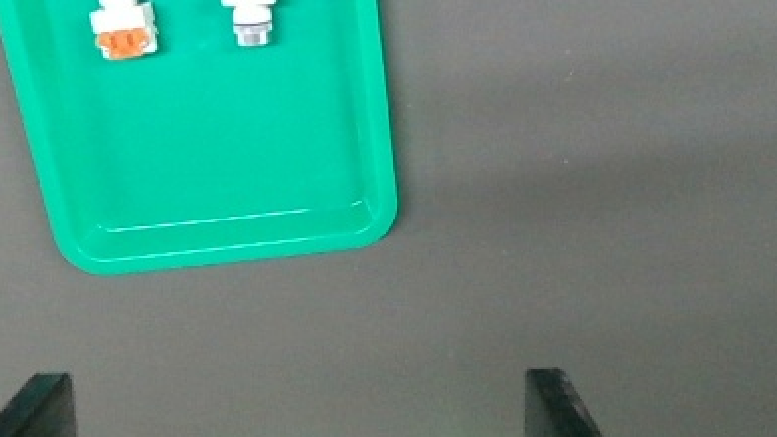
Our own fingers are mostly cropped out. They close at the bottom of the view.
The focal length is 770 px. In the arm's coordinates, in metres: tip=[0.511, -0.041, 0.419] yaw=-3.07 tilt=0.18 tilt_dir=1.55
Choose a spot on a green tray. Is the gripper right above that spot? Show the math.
Green tray: at (227, 144)
Going straight down, the gripper lands at: (346, 66)
Offset right in the image ≈ -0.092 m
Offset up in the image ≈ -0.060 m
Image right, in the arm's axes = (cos(yaw), sin(yaw)) = (cos(-3.07), sin(-3.07)) = (-0.997, -0.072)
Image up, in the arm's axes = (-sin(yaw), cos(yaw)) = (0.072, -0.997)
Move = offset right · image right + offset up · image up = -0.092 · (-0.997, -0.072) + (-0.060) · (0.072, -0.997) = (0.087, 0.066) m
Target = tip + move = (0.511, -0.041) + (0.087, 0.066) = (0.598, 0.025) m
Length of the move = √(0.087² + 0.066²) = 0.109 m
Lined up (within 0.02 m)? 0.109 ≥ 0.02, so no
